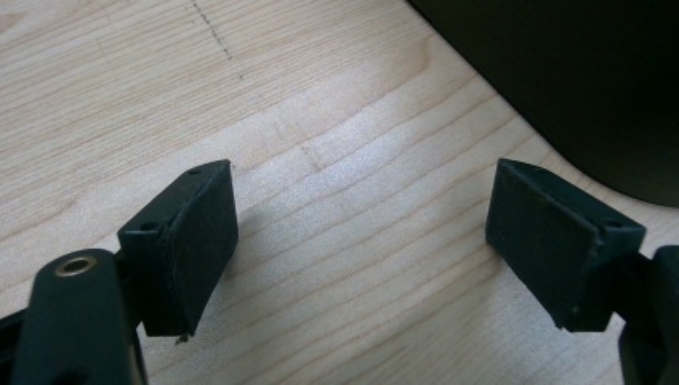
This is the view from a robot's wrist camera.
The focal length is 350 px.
A string stretched from the surface at (588, 251) to the surface at (372, 289) would measure 0.051 m.
A string stretched from the surface at (566, 308) to the surface at (393, 185) would measure 0.055 m.
From the look of it, the surface at (393, 185) is 0.108 m from the camera.
The range from the camera to the surface at (372, 289) is 0.095 m.
A string stretched from the surface at (431, 233) to the surface at (234, 217) would measure 0.057 m.
The camera is separated from the surface at (234, 217) by 0.100 m.
The distance between the lens and the surface at (566, 308) is 0.068 m.
